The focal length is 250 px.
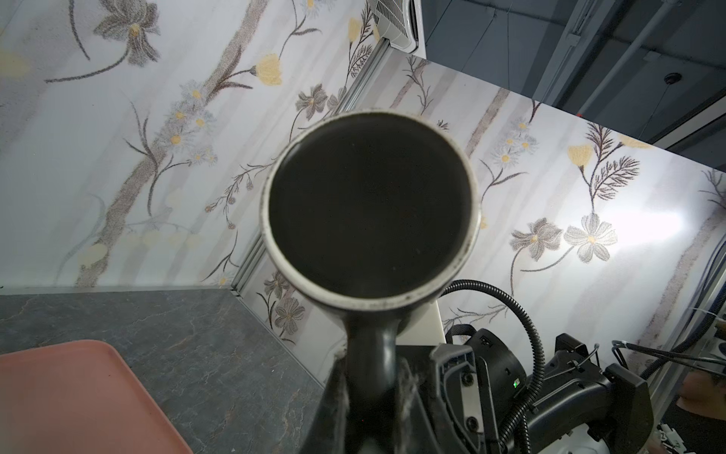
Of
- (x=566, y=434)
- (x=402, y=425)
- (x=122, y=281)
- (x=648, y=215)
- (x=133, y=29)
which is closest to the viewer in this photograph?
(x=402, y=425)

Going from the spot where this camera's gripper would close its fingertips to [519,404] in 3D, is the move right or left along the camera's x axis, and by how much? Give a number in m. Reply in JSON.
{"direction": "right", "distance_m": 0.128}

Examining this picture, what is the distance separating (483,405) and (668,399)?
2.189ft

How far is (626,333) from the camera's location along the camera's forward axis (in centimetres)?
58.0

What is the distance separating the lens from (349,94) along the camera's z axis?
2.938 feet

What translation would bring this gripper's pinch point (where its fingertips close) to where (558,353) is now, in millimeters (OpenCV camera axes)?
(239, 104, 229)

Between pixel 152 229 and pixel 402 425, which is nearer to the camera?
pixel 402 425

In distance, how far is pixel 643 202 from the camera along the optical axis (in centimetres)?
61.6

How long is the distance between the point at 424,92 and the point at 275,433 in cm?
91.6

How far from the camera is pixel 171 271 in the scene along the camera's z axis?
0.66m

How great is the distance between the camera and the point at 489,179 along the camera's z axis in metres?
0.73

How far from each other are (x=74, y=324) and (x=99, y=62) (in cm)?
39.7

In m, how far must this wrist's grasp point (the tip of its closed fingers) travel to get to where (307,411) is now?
0.58

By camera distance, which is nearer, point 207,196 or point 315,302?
point 315,302

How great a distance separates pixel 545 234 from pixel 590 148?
0.812ft

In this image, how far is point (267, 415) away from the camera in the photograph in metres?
0.48

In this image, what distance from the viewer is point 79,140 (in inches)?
16.66

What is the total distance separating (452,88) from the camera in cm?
80.9

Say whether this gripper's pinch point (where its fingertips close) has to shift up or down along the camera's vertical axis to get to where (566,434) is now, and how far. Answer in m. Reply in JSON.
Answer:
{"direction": "down", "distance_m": 0.160}

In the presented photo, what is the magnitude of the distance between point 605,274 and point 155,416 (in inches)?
36.34

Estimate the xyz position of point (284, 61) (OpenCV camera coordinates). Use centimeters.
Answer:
(-22.7, -39.5, 65.5)

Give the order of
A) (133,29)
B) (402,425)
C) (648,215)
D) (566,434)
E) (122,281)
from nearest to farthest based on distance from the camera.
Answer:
(402,425) < (566,434) < (133,29) < (122,281) < (648,215)

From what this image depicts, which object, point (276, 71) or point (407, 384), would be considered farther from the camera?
point (276, 71)

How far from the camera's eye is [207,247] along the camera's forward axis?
0.72 metres

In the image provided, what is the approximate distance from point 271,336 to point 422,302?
754mm

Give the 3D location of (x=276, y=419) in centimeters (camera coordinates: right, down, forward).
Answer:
(-18.4, 35.2, 49.0)

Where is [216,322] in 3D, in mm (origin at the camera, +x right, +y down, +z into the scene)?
(-382, 226, 621)
